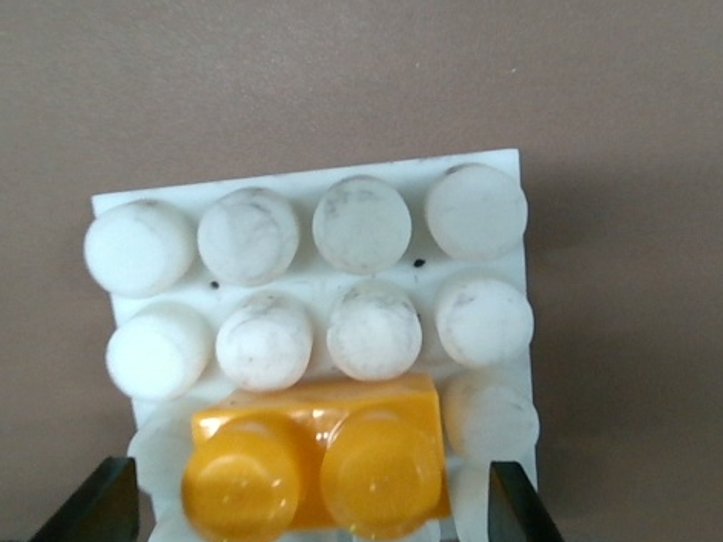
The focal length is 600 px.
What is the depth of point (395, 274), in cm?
18.1
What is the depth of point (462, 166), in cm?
16.4
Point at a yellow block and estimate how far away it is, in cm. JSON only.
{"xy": [315, 455], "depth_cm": 15.4}
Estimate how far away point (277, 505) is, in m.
0.14
